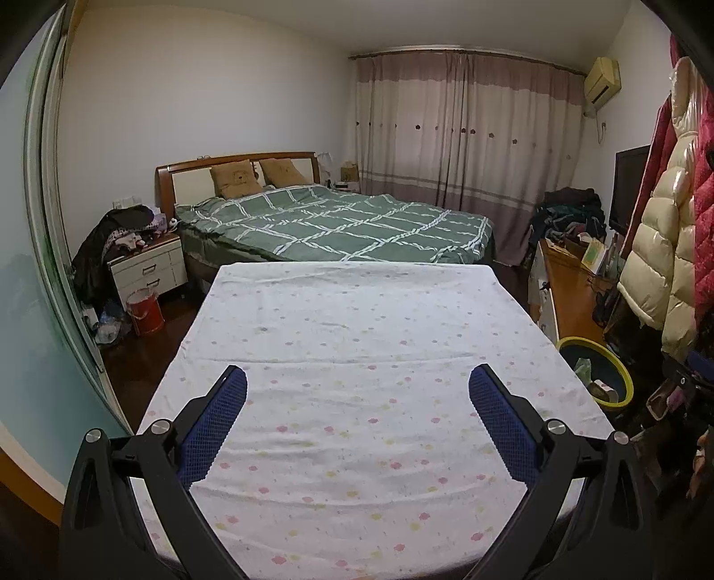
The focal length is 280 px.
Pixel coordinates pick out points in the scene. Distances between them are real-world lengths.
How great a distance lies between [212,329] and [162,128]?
87.89 inches

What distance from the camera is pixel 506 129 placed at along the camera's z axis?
7.496 ft

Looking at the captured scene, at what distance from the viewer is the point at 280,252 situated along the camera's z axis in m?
1.229

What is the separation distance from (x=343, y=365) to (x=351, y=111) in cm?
383.4

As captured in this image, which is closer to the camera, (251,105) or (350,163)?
(251,105)

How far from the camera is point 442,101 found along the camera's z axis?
2.530 meters

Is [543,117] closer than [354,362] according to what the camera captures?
No

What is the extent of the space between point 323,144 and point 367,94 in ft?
3.120

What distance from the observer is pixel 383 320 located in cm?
45.9

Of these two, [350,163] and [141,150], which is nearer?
[141,150]

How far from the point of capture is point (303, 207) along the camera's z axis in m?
2.153

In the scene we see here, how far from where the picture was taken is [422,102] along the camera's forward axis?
2670 millimetres

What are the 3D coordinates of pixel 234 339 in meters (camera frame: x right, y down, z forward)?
(-0.183, 0.070, 0.391)

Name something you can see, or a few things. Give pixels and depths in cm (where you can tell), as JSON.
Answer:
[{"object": "bin", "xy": [620, 370]}, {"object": "table", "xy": [357, 339], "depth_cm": 40.9}]

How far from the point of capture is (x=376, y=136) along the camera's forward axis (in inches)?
123.89

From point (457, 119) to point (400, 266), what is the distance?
2953 millimetres

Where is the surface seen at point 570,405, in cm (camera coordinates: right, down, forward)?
(30.7, 15.9, 27.5)

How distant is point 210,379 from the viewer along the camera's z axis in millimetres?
314
